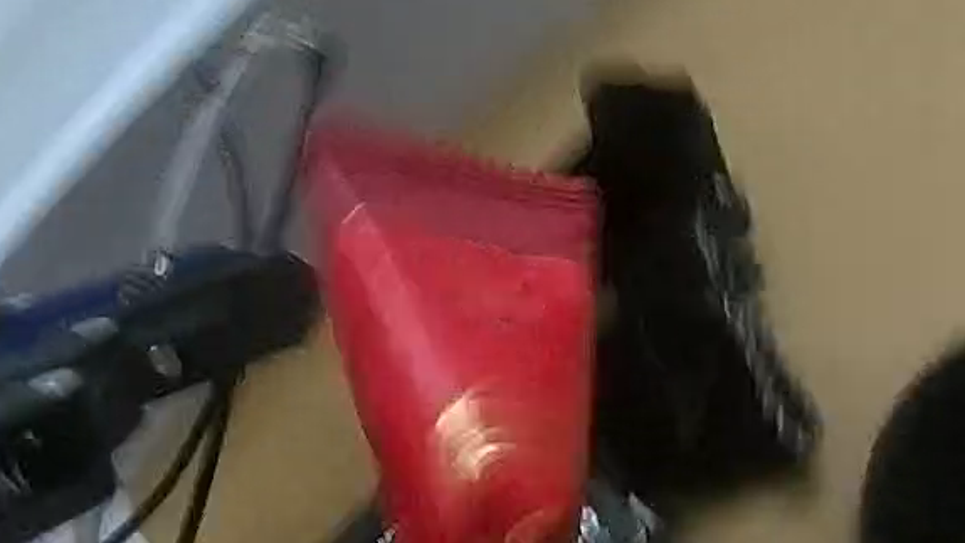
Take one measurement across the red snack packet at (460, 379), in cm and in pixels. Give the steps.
True size ≈ 2.9 cm
Opposite edges: (347, 379), (594, 379)
Apparent size = 594 - 347 = 247 px
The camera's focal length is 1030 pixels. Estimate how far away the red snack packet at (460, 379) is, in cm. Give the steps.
Depth = focal length · true size / apparent size = 1030 · 2.9 / 247 = 12.1 cm
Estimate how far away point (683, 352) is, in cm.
22.8
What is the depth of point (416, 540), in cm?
11.1
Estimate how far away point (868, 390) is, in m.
0.243
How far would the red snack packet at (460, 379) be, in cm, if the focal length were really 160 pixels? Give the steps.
Depth = focal length · true size / apparent size = 160 · 2.9 / 247 = 1.9 cm
